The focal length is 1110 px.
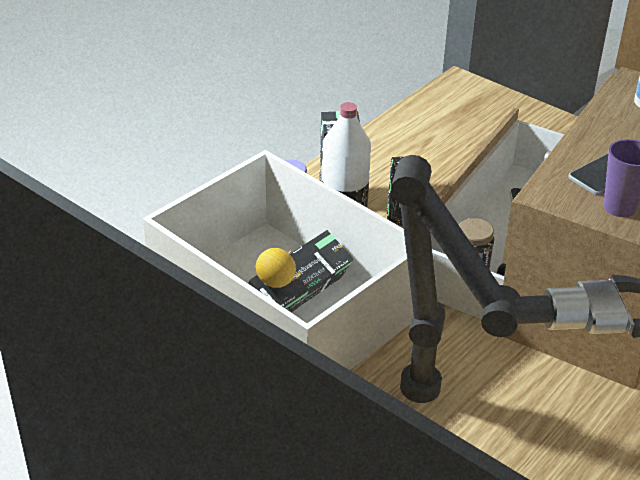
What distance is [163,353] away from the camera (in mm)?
1508

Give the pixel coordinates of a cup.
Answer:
(623, 178)

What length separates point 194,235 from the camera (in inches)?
80.85

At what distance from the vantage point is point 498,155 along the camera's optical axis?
225.2 centimetres

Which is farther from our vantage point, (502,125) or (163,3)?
(163,3)

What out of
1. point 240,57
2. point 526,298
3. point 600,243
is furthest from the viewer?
point 240,57

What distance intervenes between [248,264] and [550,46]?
1.66m

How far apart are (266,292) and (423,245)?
0.38 meters

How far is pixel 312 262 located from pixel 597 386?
0.54m

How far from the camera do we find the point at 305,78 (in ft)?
12.86

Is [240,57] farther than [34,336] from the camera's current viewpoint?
Yes

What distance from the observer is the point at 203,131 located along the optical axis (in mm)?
3645

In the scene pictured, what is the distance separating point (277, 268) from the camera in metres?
1.88

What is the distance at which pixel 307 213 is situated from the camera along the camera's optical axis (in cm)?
209.4

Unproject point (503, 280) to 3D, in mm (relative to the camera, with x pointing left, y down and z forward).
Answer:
(-317, 70, 1914)

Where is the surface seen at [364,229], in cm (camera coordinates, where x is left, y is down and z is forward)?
(-8.0, -1.9, 199.3)

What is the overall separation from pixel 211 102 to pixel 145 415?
2.27 m

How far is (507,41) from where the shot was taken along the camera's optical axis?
10.293ft
